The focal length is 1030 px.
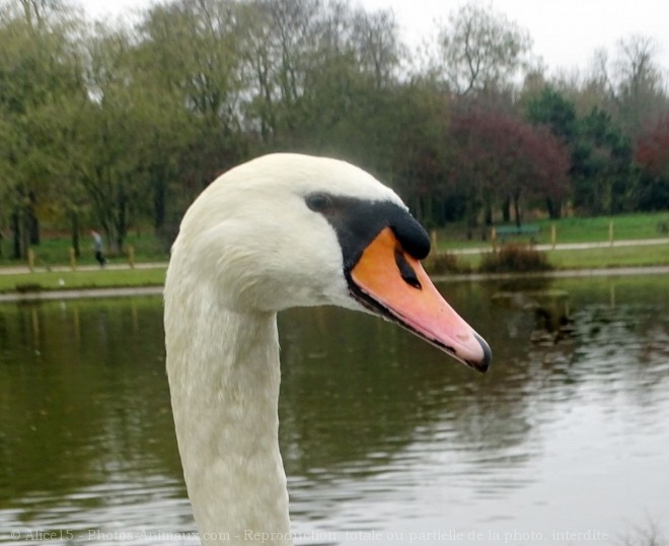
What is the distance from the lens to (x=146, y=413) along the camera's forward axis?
40.6 ft

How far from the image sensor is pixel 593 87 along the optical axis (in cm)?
6469

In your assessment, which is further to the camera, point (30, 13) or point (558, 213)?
point (558, 213)

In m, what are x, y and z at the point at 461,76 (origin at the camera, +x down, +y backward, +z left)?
(-9.90, -51.91, -6.42)

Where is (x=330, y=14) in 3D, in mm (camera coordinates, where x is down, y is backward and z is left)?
(-10835, -43188, 149)

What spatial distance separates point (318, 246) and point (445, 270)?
89.0 ft

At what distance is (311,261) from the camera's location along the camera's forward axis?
2123 mm

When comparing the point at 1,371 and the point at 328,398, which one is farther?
the point at 1,371

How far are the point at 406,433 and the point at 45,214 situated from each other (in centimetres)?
3518

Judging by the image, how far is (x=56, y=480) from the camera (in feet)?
31.3

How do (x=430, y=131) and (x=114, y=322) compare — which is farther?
(x=430, y=131)

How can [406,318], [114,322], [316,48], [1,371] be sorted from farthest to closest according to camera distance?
[316,48]
[114,322]
[1,371]
[406,318]

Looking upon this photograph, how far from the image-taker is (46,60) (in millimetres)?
38875

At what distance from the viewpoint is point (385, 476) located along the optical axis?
29.9 ft

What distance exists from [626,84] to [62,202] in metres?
38.5

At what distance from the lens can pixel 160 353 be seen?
17484 millimetres

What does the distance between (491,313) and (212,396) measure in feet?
61.4

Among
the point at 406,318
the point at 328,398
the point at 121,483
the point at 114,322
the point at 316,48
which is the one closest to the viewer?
the point at 406,318

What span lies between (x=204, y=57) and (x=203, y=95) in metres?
1.75

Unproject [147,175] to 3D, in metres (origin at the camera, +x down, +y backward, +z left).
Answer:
(-3.79, -39.84, 7.25)

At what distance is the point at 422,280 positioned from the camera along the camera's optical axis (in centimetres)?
213

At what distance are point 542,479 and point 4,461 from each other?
5393 mm

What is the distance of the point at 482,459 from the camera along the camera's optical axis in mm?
9594
